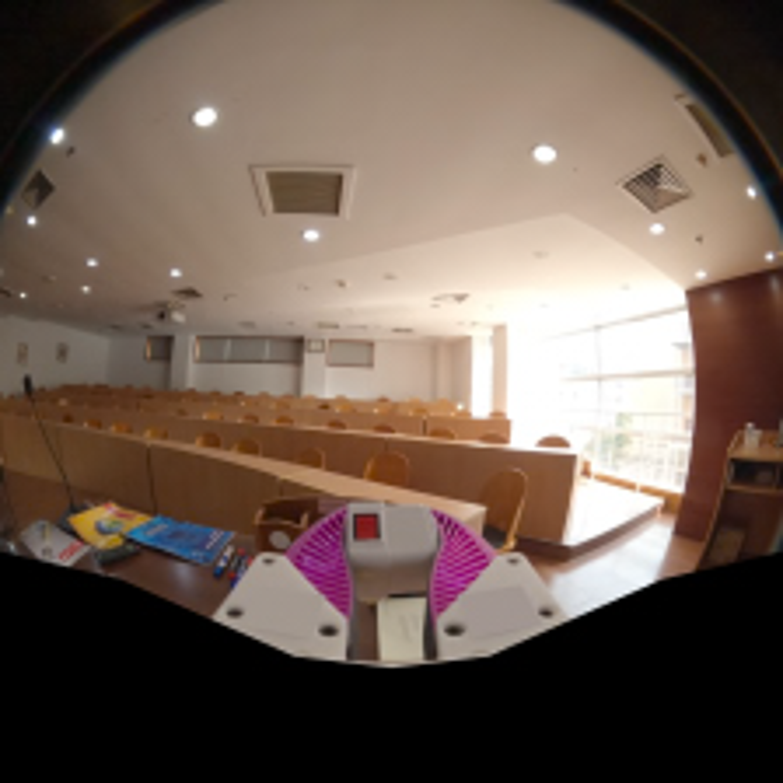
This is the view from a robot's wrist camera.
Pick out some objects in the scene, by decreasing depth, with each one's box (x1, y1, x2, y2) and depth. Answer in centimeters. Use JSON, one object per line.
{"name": "wooden chair", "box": [231, 437, 262, 454], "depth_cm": 291.6}
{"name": "wooden chair", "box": [297, 447, 325, 468], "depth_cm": 263.2}
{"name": "wooden chair", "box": [364, 451, 409, 489], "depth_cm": 261.0}
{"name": "wooden chair", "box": [479, 468, 528, 552], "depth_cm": 196.9}
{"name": "blue book", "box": [126, 517, 234, 566], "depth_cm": 58.0}

